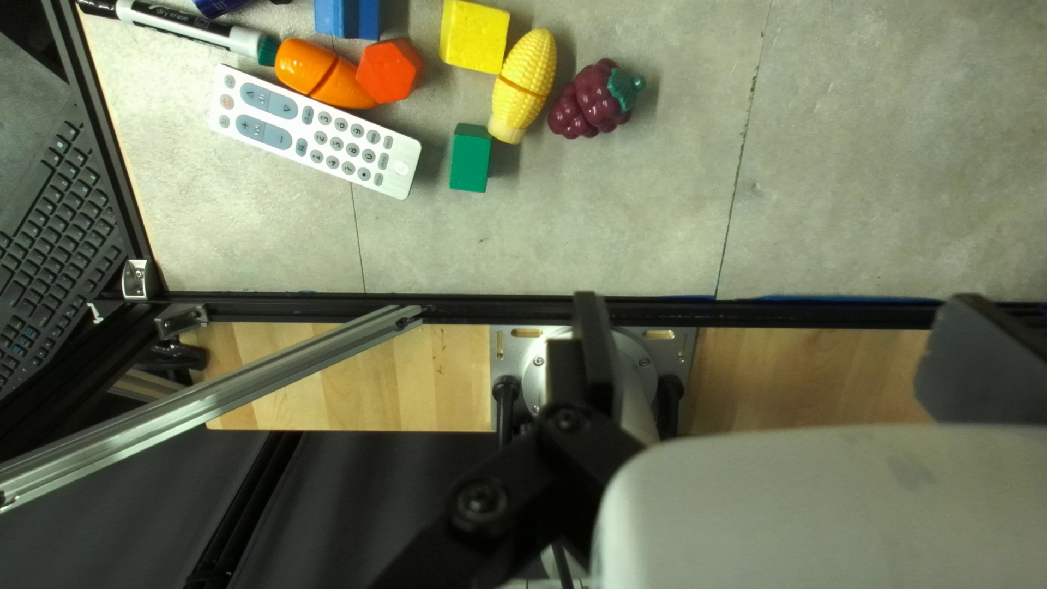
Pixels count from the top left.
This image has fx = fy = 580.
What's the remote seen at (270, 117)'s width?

Close to 0.047 m.

